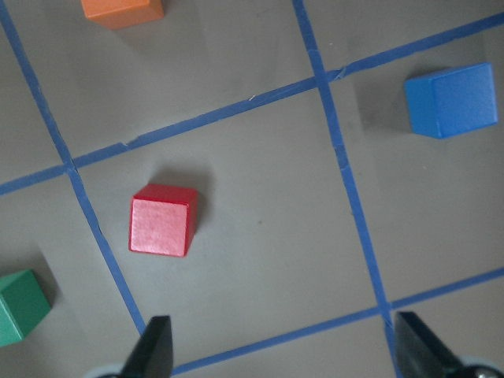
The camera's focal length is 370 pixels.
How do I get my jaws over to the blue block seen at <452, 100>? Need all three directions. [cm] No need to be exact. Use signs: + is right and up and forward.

[+14, +11, +14]

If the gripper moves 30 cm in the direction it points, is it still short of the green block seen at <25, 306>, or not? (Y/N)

N

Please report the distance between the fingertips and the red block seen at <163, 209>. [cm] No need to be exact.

17

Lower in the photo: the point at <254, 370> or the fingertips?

the point at <254, 370>

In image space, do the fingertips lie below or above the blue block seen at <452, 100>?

below

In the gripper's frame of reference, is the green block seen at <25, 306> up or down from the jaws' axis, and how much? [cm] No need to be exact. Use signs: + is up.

-7

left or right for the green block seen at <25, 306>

left

